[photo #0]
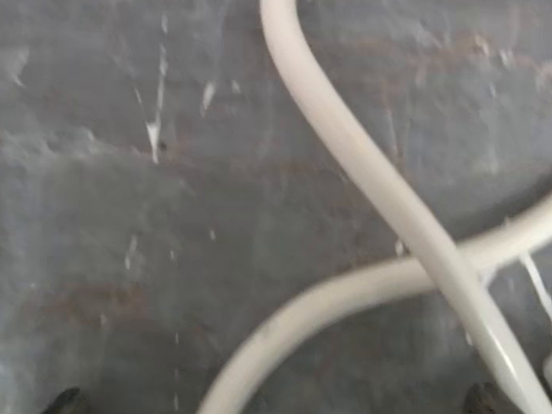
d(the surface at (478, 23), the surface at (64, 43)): 8.3 centimetres.
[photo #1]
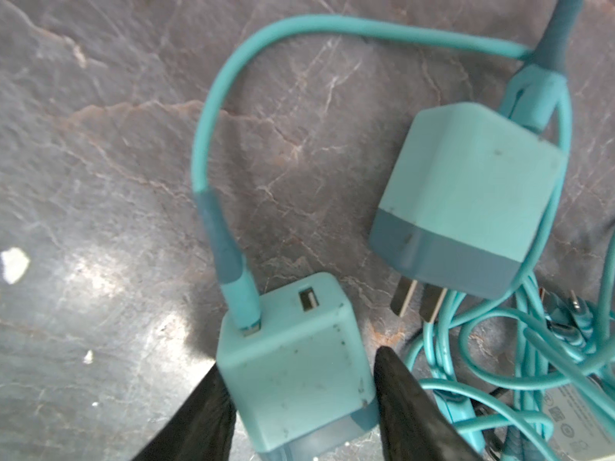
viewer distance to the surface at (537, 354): 11.1 centimetres.
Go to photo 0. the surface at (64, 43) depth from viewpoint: 9.3 centimetres.
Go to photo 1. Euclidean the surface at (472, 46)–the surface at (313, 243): 7.9 centimetres.
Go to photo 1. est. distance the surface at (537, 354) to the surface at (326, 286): 10.1 centimetres.
